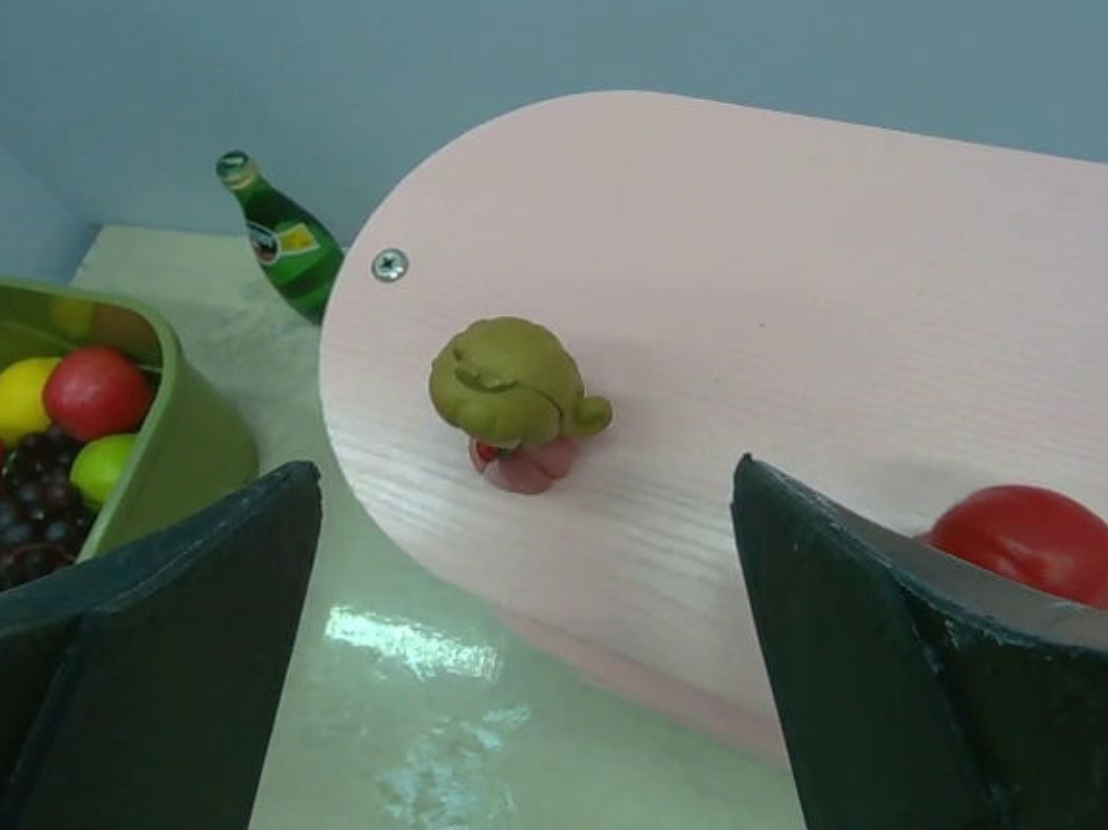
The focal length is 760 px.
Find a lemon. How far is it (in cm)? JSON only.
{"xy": [8, 409], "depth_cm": 61.1}
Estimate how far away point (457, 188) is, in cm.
26.6
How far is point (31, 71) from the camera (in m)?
0.616
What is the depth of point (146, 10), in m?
0.523
